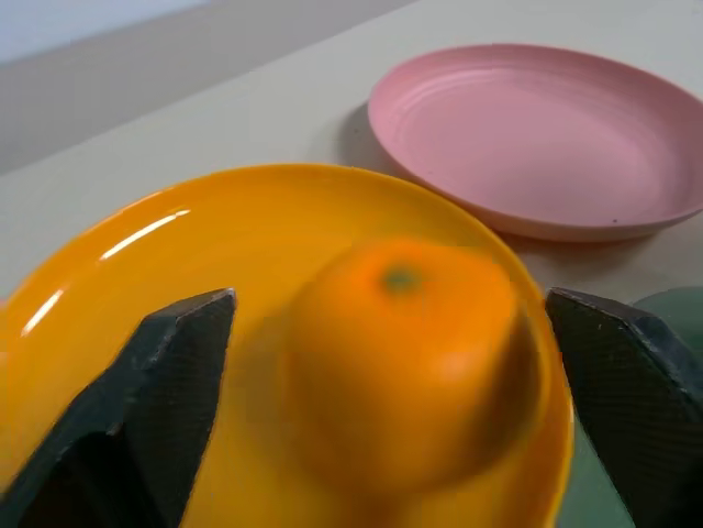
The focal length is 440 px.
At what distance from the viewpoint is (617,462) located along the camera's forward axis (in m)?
0.07

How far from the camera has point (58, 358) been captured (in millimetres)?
158

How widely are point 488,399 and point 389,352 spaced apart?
0.078ft

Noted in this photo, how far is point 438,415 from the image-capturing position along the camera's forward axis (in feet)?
0.30

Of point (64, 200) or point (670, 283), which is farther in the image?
point (64, 200)

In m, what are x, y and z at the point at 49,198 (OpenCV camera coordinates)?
(-0.174, -0.039, 0.246)

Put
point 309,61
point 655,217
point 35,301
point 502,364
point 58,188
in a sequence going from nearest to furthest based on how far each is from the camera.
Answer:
point 502,364 < point 35,301 < point 655,217 < point 58,188 < point 309,61

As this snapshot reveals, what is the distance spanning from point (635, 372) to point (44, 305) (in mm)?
192

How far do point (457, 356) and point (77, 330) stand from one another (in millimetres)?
149

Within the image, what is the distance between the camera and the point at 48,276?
6.70 inches

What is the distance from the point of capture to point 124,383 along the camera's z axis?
0.06m

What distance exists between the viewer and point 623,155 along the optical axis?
0.25m

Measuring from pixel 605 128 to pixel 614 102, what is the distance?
0.03m

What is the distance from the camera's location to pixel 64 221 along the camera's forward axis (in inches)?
9.02

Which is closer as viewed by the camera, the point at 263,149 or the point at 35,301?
the point at 35,301

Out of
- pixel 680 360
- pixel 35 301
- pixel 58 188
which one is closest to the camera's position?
pixel 680 360

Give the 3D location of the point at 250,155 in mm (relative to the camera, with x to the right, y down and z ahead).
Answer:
(-62, -69, 268)

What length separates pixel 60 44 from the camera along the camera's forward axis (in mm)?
423

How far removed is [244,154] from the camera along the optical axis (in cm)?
26.9

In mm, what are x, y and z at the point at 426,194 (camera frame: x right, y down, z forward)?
(34, -33, 199)

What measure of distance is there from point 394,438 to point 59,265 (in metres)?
0.15

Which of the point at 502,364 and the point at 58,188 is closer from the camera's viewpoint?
the point at 502,364

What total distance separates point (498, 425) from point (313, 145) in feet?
0.71
